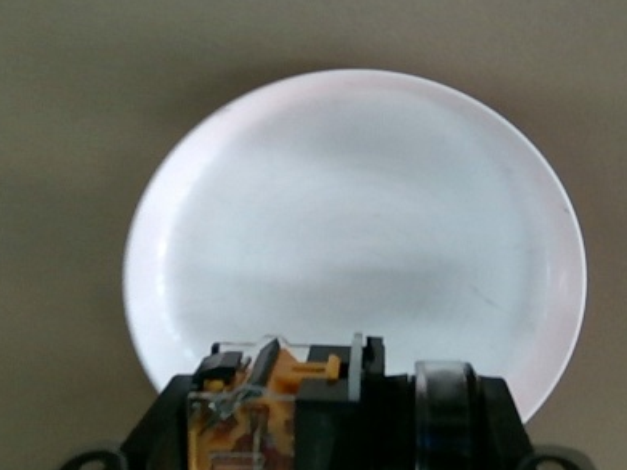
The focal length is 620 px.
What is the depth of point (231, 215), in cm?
25.4
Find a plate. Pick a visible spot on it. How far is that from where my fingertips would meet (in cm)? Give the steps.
Where the fingertips would meet: at (342, 405), depth ~ 16.4 cm
Plate: at (339, 204), depth ~ 25.5 cm
Ahead = object depth - fingertip depth = 25.5 - 16.4 = 9.1 cm
Right of the fingertips ~ -0.8 cm
Down from the fingertips ~ -4.9 cm
Straight-line distance = sqrt(ahead**2 + right**2 + down**2) = sqrt(9.1**2 + (-0.8)**2 + (-4.9)**2) = 10.4 cm
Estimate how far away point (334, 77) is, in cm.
22.4
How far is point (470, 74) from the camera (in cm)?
24.5
